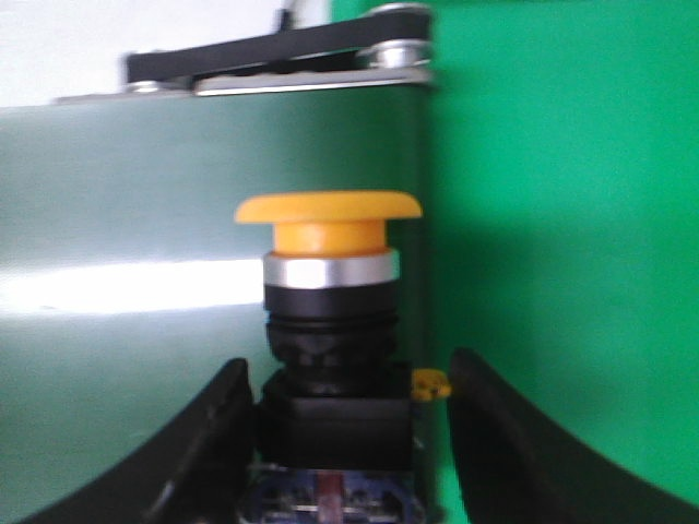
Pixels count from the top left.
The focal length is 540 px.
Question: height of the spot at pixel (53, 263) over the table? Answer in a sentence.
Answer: It's 5.9 cm up.

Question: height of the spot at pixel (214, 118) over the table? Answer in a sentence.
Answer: It's 6.1 cm up.

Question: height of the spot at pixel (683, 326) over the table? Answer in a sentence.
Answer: It's 0.0 cm up.

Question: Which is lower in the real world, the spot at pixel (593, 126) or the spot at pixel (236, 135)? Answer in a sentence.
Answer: The spot at pixel (593, 126) is lower.

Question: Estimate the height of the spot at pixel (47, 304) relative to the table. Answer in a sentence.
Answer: Its height is 5.9 cm.

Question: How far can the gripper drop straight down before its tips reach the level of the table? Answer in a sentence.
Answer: The tips are 12.6 cm up.

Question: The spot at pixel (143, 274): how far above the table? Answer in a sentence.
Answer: Its height is 6.0 cm.

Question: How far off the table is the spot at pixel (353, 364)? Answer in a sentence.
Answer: It's 14.4 cm up.

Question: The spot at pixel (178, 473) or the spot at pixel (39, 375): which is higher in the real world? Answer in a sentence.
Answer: The spot at pixel (178, 473) is higher.

